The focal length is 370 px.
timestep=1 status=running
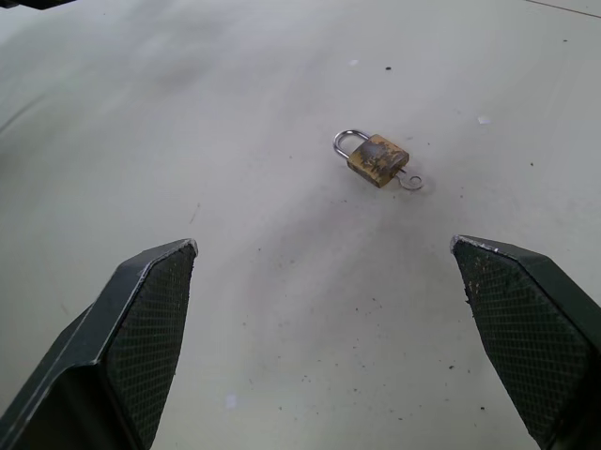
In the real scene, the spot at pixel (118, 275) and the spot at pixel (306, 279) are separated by 3.9 in, point to point.
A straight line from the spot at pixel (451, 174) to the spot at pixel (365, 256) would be 2.3 in long.
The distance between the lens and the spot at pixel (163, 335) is 3.0 in.
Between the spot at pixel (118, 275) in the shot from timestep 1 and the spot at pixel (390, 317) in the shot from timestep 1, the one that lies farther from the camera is the spot at pixel (390, 317) in the shot from timestep 1.
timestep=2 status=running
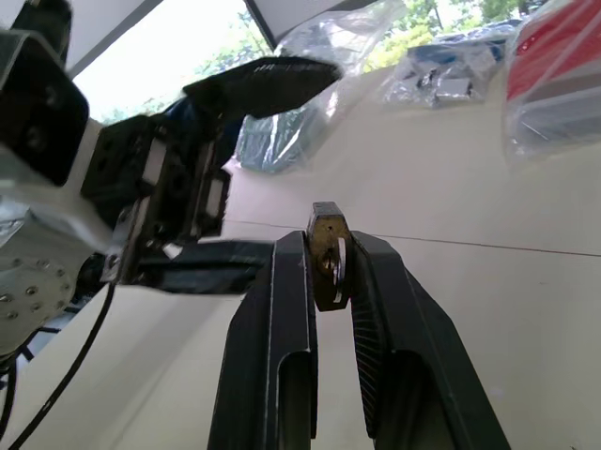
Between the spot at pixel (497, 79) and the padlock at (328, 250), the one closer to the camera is the padlock at (328, 250).
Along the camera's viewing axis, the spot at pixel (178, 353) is 13.7 in out.
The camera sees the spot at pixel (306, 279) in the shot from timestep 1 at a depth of 6.4 in.
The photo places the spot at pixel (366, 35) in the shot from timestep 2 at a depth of 20.4 in.
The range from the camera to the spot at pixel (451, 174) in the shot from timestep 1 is 6.8 in.
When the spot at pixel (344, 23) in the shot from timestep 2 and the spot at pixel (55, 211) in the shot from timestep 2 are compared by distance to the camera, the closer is the spot at pixel (55, 211) in the shot from timestep 2.
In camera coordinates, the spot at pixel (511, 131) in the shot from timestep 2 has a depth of 11.3 in.
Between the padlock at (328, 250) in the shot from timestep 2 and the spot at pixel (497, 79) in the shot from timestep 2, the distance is 15.9 in.
